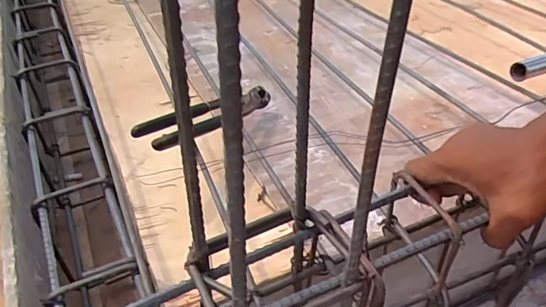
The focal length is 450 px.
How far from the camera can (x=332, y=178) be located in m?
0.51

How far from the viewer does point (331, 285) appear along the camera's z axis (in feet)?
0.98

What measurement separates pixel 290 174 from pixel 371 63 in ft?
1.05

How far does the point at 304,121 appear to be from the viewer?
11.29 inches

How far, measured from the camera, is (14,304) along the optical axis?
1.075ft

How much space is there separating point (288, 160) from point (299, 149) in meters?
0.23

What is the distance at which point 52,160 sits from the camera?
0.70 meters

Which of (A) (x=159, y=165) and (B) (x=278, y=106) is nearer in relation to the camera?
(A) (x=159, y=165)

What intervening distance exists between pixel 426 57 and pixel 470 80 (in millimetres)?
89

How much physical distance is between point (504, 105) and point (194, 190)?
1.712 ft

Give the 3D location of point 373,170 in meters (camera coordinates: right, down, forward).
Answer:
(0.051, 0.009, 0.234)

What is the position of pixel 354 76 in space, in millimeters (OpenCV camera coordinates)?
(128, -120, 710)

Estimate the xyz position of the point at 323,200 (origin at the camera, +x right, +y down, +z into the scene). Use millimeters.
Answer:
(53, 49, 477)

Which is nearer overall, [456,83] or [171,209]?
[171,209]

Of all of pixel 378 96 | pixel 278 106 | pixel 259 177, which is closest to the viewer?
pixel 378 96

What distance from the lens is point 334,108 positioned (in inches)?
24.72

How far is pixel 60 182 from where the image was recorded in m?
0.68

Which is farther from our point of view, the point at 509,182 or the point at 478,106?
the point at 478,106

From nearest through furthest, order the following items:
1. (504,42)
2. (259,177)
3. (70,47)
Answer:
(259,177) < (70,47) < (504,42)

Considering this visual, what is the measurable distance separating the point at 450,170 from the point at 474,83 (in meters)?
0.39

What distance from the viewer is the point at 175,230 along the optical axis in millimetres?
444

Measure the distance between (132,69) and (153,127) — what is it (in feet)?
1.06

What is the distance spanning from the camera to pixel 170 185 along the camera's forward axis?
492 mm
